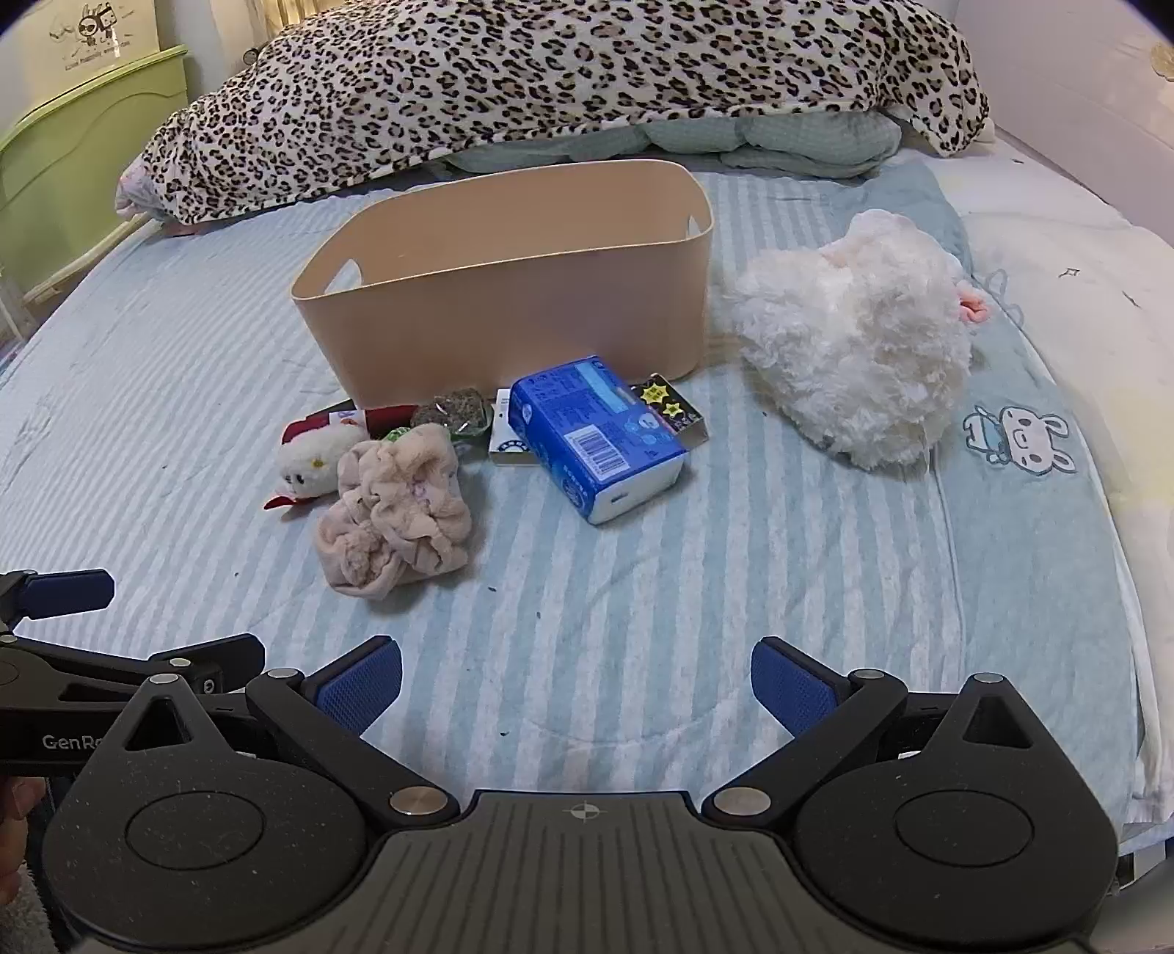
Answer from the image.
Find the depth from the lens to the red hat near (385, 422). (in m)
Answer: I'd estimate 0.357 m.
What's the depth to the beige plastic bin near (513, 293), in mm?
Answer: The camera is 316 mm from the beige plastic bin near (513, 293).
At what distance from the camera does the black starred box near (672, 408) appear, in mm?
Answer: Depth: 345 mm.
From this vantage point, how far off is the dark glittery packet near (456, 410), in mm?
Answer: Around 353 mm.
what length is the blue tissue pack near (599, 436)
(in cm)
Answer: About 10.3 cm.
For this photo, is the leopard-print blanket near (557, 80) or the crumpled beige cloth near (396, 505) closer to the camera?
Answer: The crumpled beige cloth is in front.
